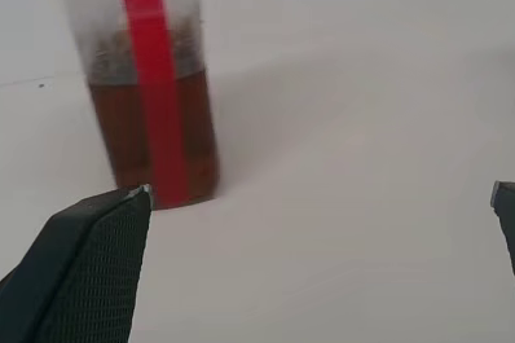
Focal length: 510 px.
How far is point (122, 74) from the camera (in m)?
0.175
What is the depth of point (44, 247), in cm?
7.0
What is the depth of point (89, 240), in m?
0.072
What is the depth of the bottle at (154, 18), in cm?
16.7
